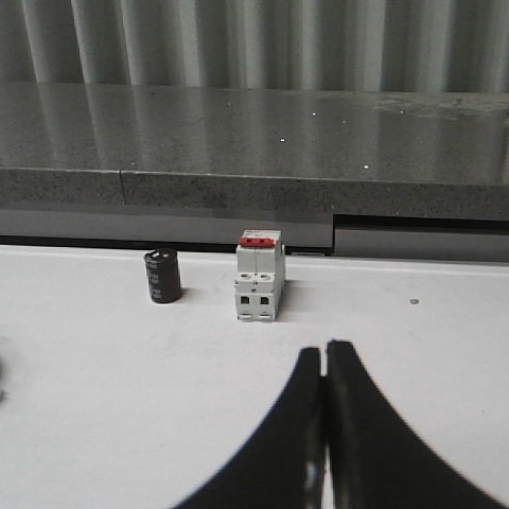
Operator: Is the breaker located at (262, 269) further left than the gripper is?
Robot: Yes.
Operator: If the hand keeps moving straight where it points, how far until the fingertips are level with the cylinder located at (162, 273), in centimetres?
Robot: 35.1 centimetres.
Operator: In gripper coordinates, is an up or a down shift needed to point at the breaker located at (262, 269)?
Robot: Down.
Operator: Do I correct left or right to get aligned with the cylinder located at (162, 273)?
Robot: Left.
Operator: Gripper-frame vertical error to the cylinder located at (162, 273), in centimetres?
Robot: Down 12.9 centimetres.
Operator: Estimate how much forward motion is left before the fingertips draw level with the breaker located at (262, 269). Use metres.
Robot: 0.334 metres.
